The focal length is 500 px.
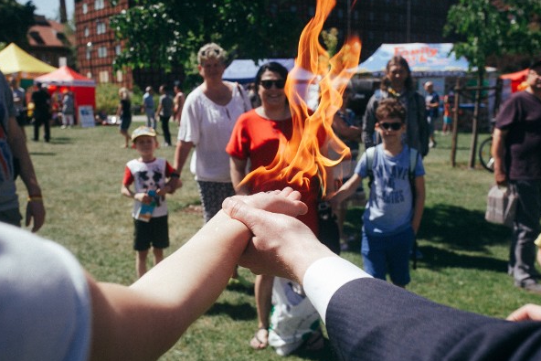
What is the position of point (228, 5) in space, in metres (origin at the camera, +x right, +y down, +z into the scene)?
(-0.65, -2.69, 7.69)

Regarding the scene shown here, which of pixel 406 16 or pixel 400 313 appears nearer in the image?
pixel 400 313

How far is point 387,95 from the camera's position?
5.78 m

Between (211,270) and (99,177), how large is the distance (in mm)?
11277

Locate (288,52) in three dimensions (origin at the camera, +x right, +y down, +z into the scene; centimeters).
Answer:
(33, -241, 940)

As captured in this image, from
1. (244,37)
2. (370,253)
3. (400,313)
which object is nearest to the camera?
(400,313)

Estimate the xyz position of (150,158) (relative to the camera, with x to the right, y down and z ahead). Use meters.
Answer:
(-1.24, -0.23, 5.15)

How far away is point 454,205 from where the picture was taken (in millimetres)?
9072

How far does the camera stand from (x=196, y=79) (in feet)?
28.9

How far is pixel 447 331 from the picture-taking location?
2.91ft

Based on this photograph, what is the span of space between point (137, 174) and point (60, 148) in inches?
539

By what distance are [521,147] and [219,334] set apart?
3.75 meters

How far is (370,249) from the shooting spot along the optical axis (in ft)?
14.1

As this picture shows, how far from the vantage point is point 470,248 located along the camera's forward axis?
680 cm

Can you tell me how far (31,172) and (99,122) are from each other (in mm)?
27585

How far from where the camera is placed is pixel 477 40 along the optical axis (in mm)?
11694

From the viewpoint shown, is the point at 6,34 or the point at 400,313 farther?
the point at 6,34

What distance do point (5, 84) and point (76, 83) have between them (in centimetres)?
2584

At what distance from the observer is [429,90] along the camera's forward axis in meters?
19.3

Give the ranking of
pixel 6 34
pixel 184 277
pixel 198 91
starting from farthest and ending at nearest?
pixel 6 34
pixel 198 91
pixel 184 277

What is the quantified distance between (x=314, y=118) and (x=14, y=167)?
219cm

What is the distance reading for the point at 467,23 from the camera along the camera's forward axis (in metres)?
11.7

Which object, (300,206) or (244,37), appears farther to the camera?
(244,37)
